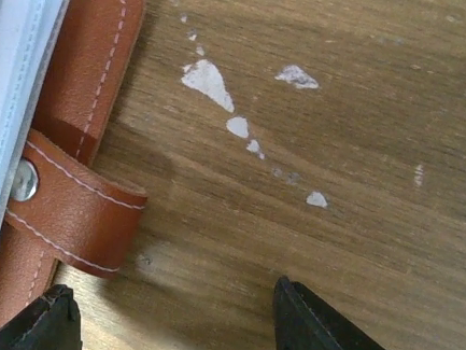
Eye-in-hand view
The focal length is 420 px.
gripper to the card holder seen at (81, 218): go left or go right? left
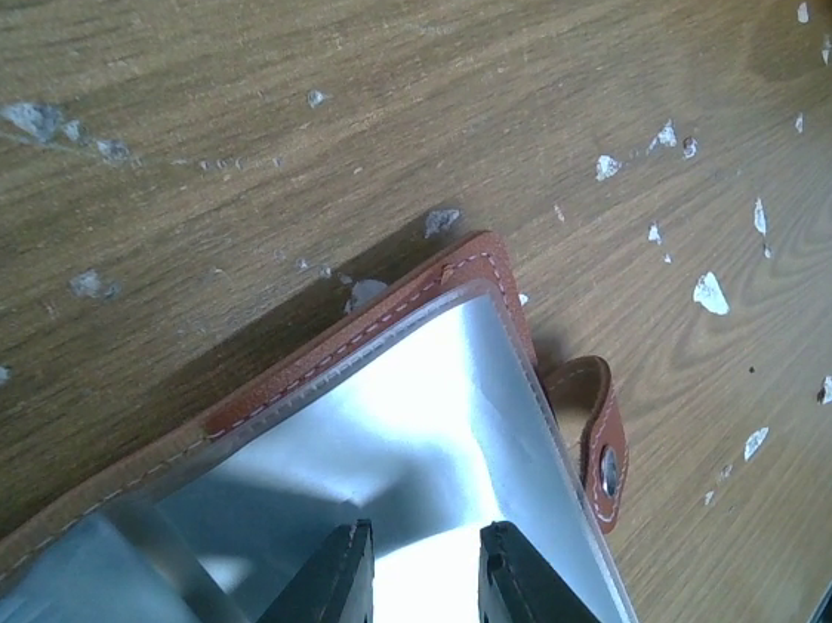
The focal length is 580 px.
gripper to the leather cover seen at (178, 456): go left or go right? left
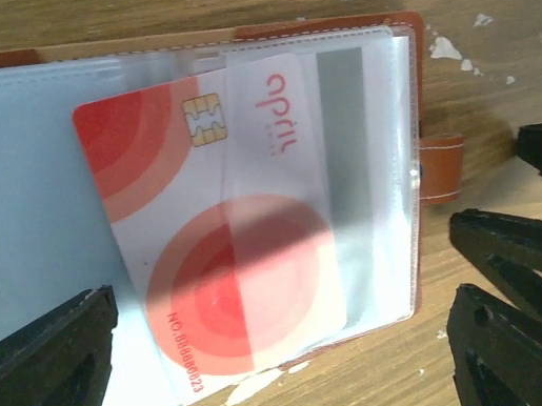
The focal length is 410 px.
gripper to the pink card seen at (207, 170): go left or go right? left
